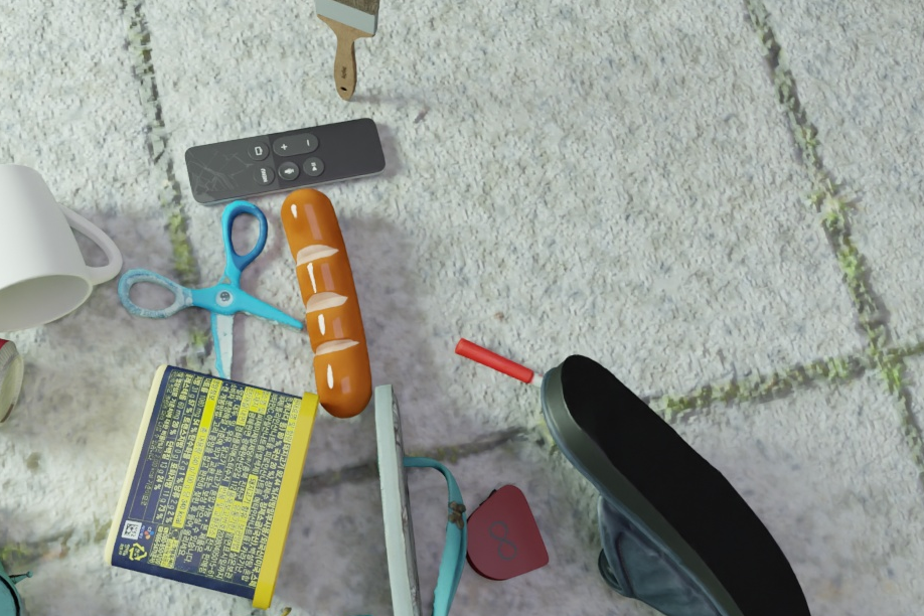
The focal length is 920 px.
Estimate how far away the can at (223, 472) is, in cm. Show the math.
Edge pixels: (234, 380), (186, 583)
Physical span parallel to the image plane ≈ 13.4 cm
Apparent span = √((234 - 186)² + (583 - 380)²) = 209 px
Depth = focal length × physical span / apparent span = 920 × 13.4 / 209 = 59.0 cm
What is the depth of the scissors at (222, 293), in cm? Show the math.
Edge pixels: (126, 309), (266, 217)
Physical span parallel to the image plane ≈ 11.9 cm
Apparent span = √((266 - 126)² + (309 - 217)²) = 168 px
Depth = focal length × physical span / apparent span = 920 × 11.9 / 168 = 65.2 cm
